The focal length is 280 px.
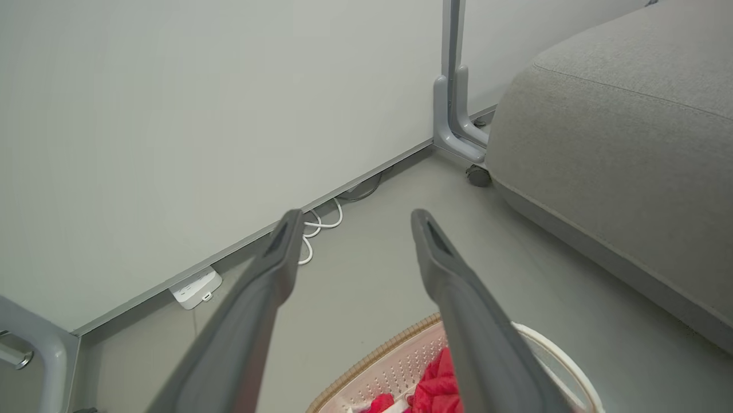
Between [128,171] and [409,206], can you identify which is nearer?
[128,171]

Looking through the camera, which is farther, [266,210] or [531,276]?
[266,210]

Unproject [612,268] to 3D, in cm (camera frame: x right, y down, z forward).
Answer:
(40.3, 11.5, 44.0)

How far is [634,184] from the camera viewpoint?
34.7 cm

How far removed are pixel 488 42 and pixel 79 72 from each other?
0.820 metres

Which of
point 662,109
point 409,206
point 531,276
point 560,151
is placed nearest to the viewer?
point 662,109

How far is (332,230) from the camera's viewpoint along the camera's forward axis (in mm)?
700

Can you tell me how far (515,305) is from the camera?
495 mm

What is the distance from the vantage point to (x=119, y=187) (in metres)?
0.436

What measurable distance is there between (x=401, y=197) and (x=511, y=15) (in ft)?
1.799

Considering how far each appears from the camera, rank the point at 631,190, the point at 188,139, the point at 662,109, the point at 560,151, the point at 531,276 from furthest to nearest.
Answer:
the point at 531,276
the point at 188,139
the point at 560,151
the point at 631,190
the point at 662,109

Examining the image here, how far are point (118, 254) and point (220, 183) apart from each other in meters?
0.215

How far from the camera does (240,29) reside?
417 millimetres

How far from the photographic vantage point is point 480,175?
2.342 feet

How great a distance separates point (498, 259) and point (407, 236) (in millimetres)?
195

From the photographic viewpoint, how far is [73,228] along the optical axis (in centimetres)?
42.6

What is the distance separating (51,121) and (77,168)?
0.073 meters

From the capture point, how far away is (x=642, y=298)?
1.511ft

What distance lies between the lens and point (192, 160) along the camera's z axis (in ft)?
1.558

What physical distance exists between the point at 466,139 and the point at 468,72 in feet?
0.572

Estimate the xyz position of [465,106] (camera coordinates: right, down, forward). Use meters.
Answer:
(0.284, -0.255, 0.783)

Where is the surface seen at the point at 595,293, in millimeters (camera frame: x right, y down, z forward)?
(412, 171, 484)
